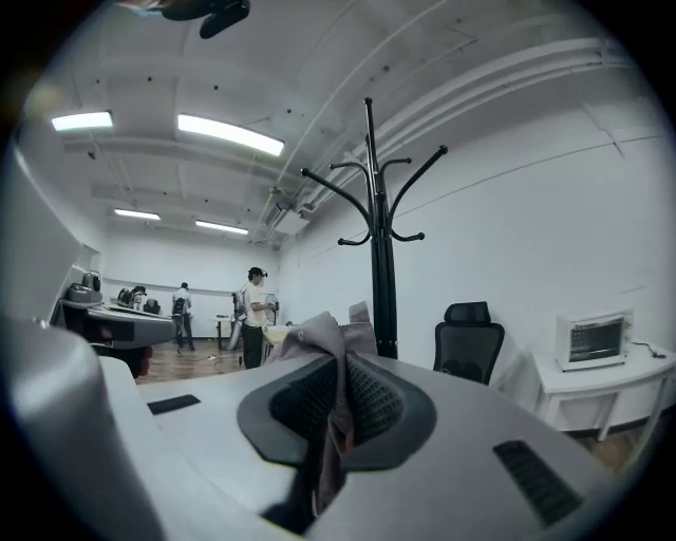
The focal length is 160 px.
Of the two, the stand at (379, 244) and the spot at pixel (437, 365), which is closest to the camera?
the stand at (379, 244)

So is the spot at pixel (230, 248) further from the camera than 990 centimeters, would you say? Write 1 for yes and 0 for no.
0

